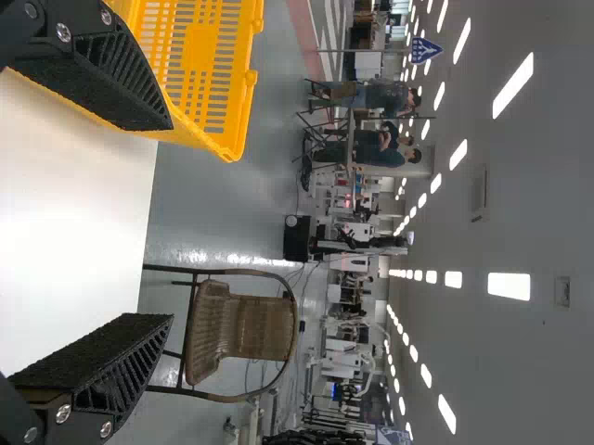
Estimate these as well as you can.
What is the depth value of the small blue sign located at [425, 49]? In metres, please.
5.67 meters
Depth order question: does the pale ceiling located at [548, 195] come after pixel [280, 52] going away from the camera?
No
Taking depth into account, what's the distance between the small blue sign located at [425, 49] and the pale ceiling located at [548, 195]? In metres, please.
3.32 meters
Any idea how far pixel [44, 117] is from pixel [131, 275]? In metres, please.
0.28 meters
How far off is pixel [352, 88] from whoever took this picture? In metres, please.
5.42 meters
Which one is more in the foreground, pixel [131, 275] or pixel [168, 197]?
Pixel [131, 275]
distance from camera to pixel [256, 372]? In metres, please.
3.83 meters
